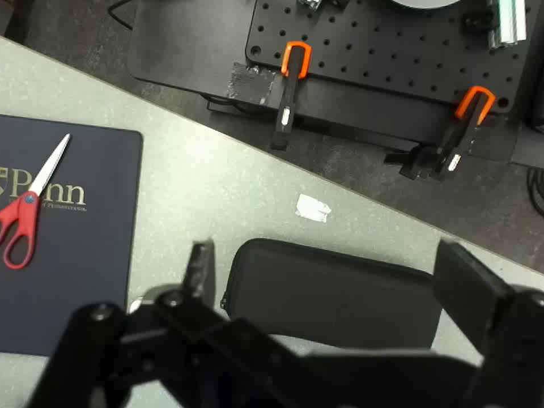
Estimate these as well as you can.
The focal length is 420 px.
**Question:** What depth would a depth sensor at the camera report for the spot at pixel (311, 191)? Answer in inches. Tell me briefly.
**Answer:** Looks like 19.9 inches.

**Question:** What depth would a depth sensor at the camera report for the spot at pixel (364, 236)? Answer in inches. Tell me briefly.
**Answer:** Looks like 20.0 inches.

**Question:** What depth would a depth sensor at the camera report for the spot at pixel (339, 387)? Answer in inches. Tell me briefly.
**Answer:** Looks like 3.1 inches.

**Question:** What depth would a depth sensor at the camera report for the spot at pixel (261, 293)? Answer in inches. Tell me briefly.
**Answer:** Looks like 18.3 inches.

